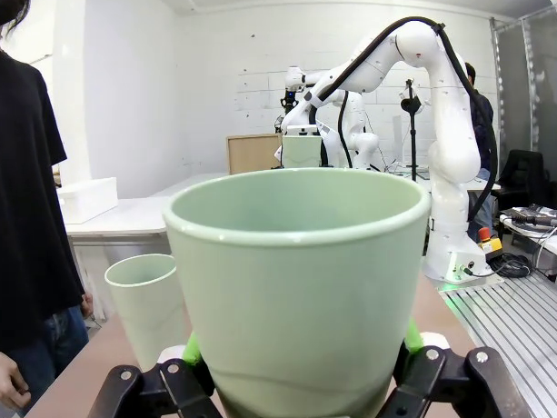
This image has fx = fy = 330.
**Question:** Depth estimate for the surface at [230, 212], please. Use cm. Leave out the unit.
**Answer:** 12.8

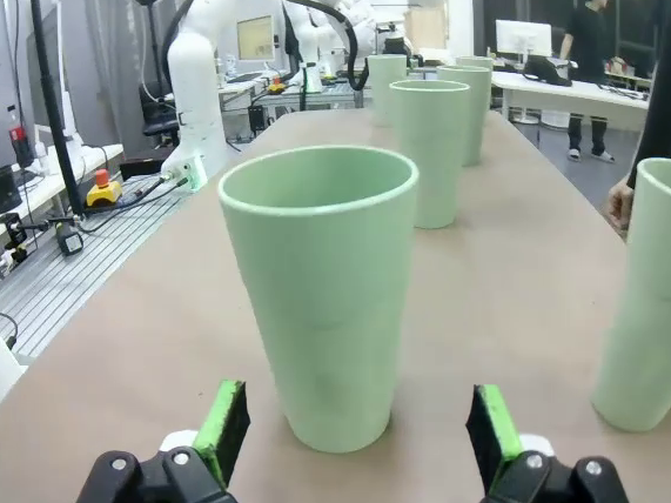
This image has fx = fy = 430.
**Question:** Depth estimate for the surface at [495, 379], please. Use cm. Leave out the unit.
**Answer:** 27.4

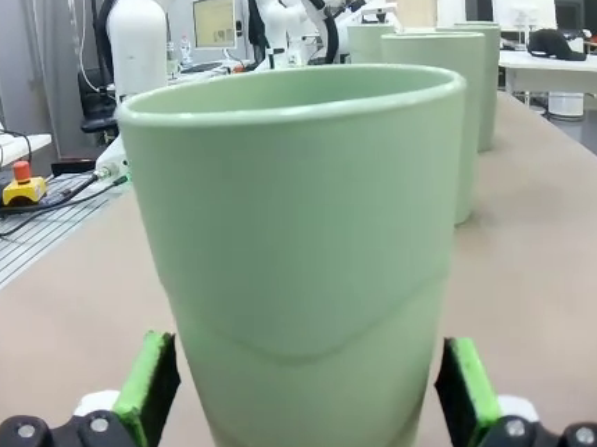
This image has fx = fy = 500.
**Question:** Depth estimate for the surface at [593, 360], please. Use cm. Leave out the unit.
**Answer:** 23.7

